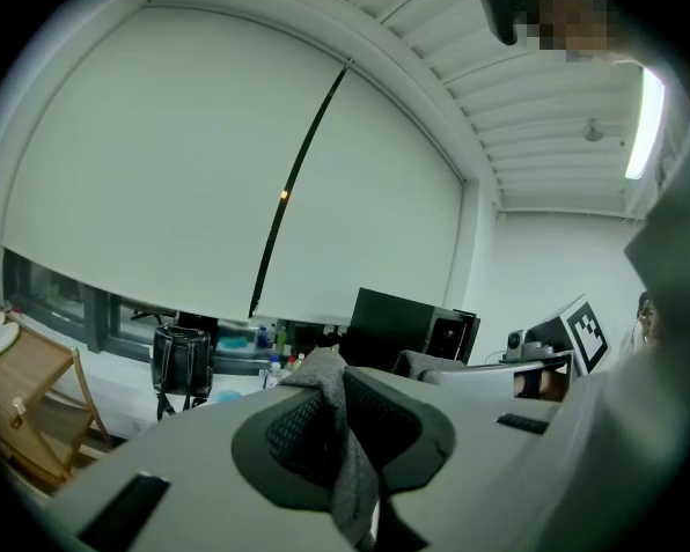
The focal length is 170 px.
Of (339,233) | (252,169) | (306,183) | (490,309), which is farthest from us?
(490,309)

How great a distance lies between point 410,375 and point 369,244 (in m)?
0.963

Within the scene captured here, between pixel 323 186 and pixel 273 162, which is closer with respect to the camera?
pixel 273 162

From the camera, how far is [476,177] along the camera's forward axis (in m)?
1.609

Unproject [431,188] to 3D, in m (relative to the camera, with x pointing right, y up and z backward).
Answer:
(0.757, 0.777, -1.363)

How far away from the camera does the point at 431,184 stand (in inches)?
53.60

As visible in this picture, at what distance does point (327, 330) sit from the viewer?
145.9 cm

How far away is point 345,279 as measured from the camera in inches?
38.89

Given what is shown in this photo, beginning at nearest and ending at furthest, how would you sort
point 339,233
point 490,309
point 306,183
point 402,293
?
point 306,183 < point 339,233 < point 402,293 < point 490,309

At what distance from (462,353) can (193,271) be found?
1.199 metres

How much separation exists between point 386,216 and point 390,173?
0.323m

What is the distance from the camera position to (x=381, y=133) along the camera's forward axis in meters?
1.003

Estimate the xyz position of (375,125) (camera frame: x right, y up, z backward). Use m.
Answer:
(0.211, 1.024, -0.971)

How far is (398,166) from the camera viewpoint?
1119 mm

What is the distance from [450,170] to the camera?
1.575m

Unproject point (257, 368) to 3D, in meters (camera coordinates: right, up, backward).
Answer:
(-0.492, -0.522, -0.849)

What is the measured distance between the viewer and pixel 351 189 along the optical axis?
0.932 metres

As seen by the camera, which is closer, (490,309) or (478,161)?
(478,161)

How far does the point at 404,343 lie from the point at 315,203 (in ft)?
2.428

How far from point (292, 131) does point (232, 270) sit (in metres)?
0.733

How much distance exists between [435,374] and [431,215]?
156.7 centimetres

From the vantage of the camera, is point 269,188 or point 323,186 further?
point 323,186

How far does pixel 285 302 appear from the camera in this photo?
2.670 ft
